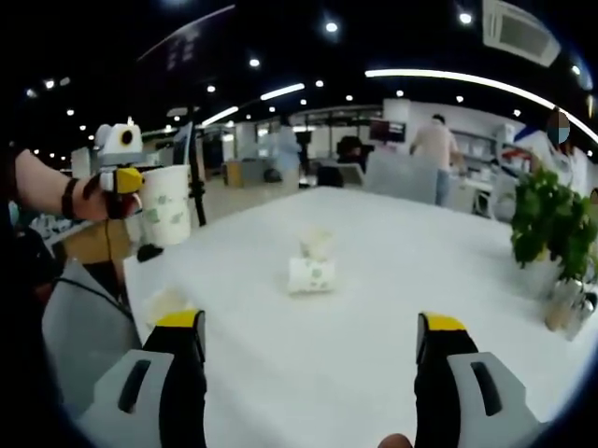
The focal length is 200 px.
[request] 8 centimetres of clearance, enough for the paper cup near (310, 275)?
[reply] yes
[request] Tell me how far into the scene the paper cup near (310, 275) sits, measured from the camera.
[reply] Roughly 33.9 centimetres.
